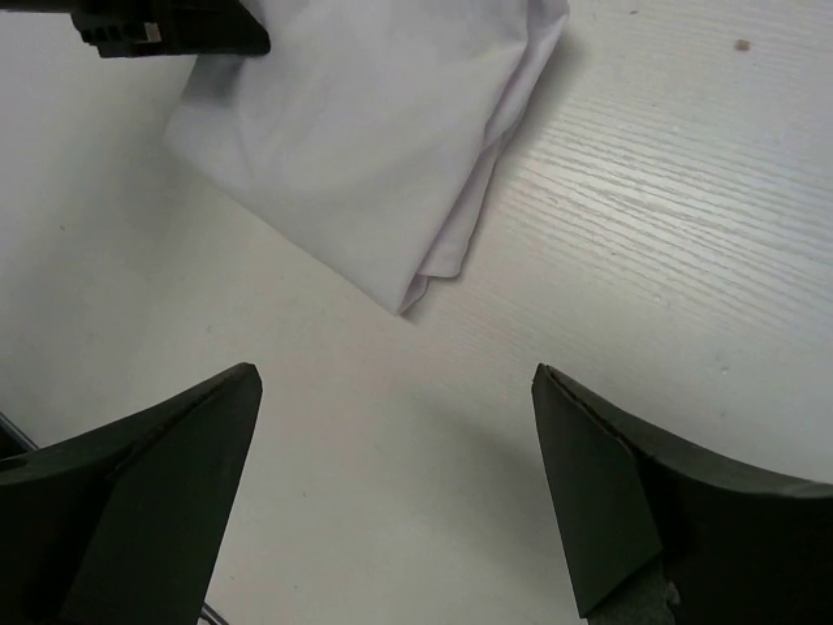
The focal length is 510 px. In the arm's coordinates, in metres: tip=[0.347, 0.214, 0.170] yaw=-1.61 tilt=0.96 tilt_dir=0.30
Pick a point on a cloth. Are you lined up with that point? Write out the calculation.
Cloth: at (359, 137)
Where the gripper would land if lowered vertically: (520, 349)
Error right in the image ≈ -0.103 m
Error up in the image ≈ 0.132 m
Image right, in the arm's axes = (cos(yaw), sin(yaw)) = (cos(-1.61), sin(-1.61)) = (-0.039, -0.999)
Image up, in the arm's axes = (-sin(yaw), cos(yaw)) = (0.999, -0.039)
Move = error right · image right + error up · image up = -0.103 · (-0.039, -0.999) + 0.132 · (0.999, -0.039) = (0.136, 0.098) m
New position = tip + move = (0.347, 0.214) + (0.136, 0.098) = (0.483, 0.312) m
Distance to move = √(0.136² + 0.098²) = 0.168 m
Lined up (within 0.02 m)? 0.168 ≥ 0.02, so no
